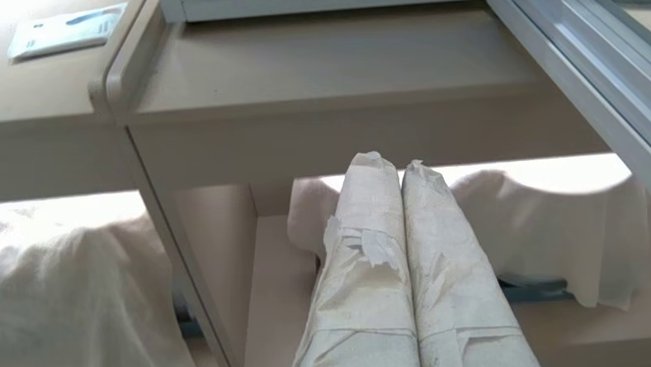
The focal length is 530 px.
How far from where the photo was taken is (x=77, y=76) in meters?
0.552

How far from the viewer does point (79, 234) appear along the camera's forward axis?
0.786m

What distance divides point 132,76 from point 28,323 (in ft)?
1.711

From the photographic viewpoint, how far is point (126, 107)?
499mm

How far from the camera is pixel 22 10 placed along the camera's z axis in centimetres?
69.0

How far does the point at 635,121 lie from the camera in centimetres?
33.8

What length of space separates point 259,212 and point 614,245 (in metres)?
0.630

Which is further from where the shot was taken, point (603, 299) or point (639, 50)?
point (603, 299)

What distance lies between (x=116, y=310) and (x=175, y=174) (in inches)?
13.89

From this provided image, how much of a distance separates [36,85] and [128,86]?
0.359 ft

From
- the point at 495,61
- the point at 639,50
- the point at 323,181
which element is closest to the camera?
the point at 639,50

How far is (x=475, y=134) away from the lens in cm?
52.4

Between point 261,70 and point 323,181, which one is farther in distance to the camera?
point 323,181

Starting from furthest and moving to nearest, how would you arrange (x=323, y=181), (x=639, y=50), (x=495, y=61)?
(x=323, y=181)
(x=495, y=61)
(x=639, y=50)

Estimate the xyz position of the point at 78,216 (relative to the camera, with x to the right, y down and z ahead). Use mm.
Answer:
(-362, 49, 806)

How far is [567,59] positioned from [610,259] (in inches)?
18.64

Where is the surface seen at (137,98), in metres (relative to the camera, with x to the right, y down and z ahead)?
(-0.173, -0.077, 0.511)

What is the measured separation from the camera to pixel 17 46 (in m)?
0.599

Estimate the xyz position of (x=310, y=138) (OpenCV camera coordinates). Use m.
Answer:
(-0.014, -0.042, 0.522)

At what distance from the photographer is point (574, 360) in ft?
2.744

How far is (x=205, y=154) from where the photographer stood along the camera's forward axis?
0.537 metres

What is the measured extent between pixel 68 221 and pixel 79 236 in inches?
1.49
